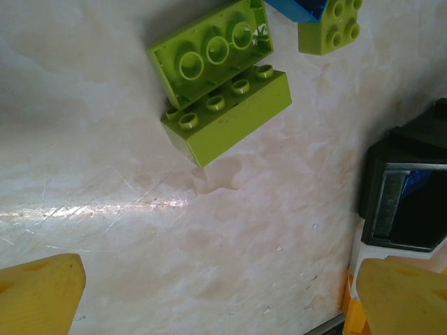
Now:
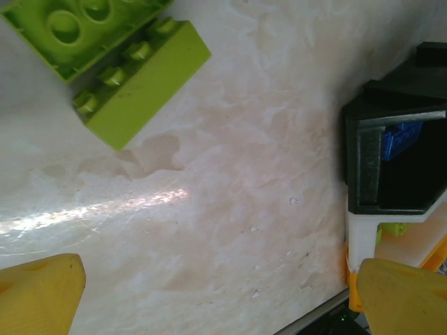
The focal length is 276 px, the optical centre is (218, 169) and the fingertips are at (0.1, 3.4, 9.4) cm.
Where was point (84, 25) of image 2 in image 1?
[204, 64]
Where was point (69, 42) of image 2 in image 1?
[190, 76]
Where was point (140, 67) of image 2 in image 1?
[241, 101]
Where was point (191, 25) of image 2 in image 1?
[286, 76]
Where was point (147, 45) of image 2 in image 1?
[248, 84]
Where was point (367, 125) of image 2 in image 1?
[394, 168]
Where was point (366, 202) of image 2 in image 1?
[379, 235]
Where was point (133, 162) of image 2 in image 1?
[202, 179]
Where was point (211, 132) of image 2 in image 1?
[267, 159]
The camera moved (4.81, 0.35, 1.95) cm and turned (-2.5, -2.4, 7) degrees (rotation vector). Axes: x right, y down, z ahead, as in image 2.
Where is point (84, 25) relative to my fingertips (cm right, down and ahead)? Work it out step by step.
Match in image 1: (204, 64)
Lens distortion: small
Corrected for the turn = (204, 64) rotated by (2.5, 2.4, -7) degrees = (202, 52)
Disparity in x = 202 - 84 = 118 px
Pixels from centre = 202 - 218 = -16 px
Depth = (focal length * move right - pixels from centre * move ahead) / disparity = (276 * 4.81 - (-16) * 1.95) / 118 = (1327.56 - (-31.2)) / 118 = 1358.76 / 118 = 11.5 cm
Right of the camera ~ -5.7 cm
Down from the camera ~ -6.1 cm
Offset = (right, down, depth) - fingertips = (-5.7, -6.1, 11.5) - (0.1, 3.4, 9.4) = (-5.8, -9.5, 2.1) cm
Would closing now pinch that exact spot? no
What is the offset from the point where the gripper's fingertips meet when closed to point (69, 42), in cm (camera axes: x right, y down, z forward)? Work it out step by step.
Match in image 1: (190, 76)
Lens distortion: small
Corrected for the turn = (190, 76) rotated by (2.5, 2.4, -7) degrees = (189, 66)
Disparity in x = 189 - 69 = 120 px
Pixels from centre = 189 - 218 = -29 px
Depth = (focal length * move right - pixels from centre * move ahead) / disparity = (276 * 4.81 - (-29) * 1.95) / 120 = (1327.56 - (-56.55)) / 120 = 1384.11 / 120 = 11.5 cm
Right of the camera ~ -6.3 cm
Down from the camera ~ -5.5 cm
Offset = (right, down, depth) - fingertips = (-6.3, -5.5, 11.5) - (0.1, 3.4, 9.4) = (-6.4, -8.9, 2.1) cm
Would closing now pinch that exact spot? no
